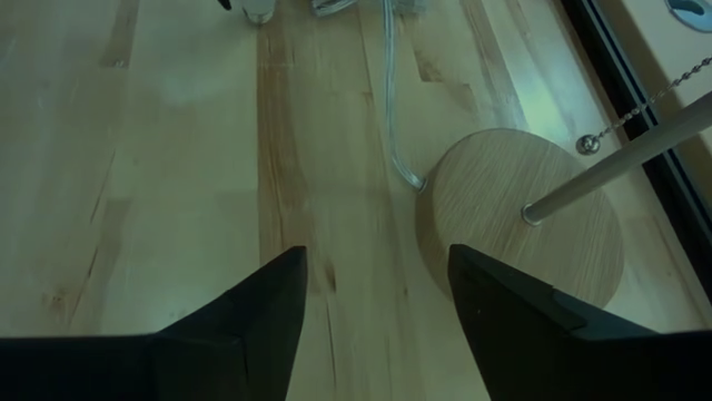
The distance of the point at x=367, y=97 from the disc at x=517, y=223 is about 149mm.
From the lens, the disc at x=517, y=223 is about 234mm away.
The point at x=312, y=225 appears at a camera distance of 241mm.
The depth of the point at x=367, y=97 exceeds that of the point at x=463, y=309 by 197mm.
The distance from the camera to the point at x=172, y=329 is 60mm.
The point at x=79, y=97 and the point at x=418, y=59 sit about 263mm from each other.
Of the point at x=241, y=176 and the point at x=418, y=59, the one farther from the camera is the point at x=418, y=59.
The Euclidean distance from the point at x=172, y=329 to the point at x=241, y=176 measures 194mm.
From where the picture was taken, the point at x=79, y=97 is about 247mm away.
